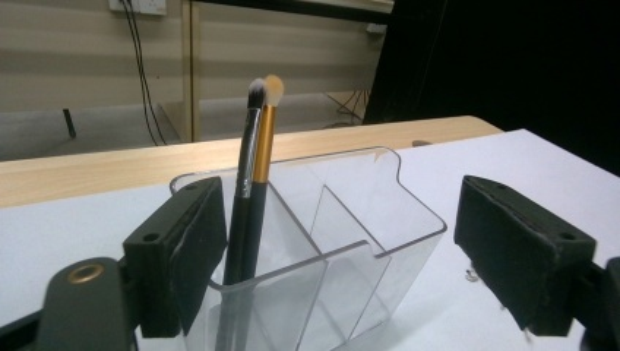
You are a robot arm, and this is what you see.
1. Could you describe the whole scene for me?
A clear plastic organizer with divided compartments stands on a white surface, holding two slim brushes in one of its sections. Black gripper jaws reach in from the left and right sides of the view. Behind it are a light wooden edge, pale panels with some cables, and a large dark area at the upper right.
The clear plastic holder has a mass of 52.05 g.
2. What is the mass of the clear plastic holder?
The clear plastic holder has a mass of 52.05 g.
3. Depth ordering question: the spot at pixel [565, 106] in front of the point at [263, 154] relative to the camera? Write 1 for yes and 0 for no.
0
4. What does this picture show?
It shows two brushes standing in a clear divided holder on a white surface, with a black gripper's jaws on either side.
